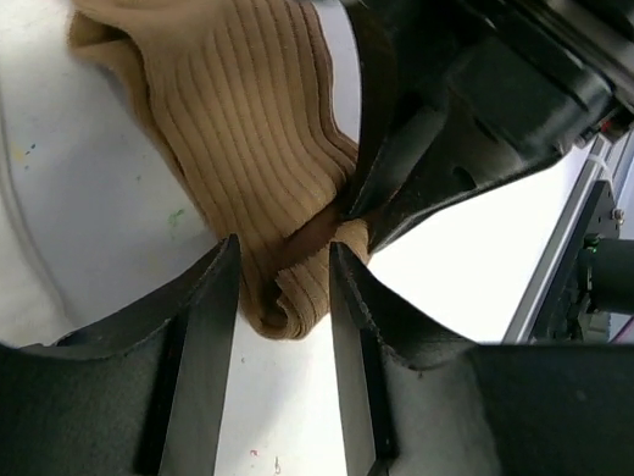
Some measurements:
How far do the arm's fingertips sit from the long tan-brown ribbed sock located at 221,61 (inches)? Tell me briefly.
Close to 2.6 inches.
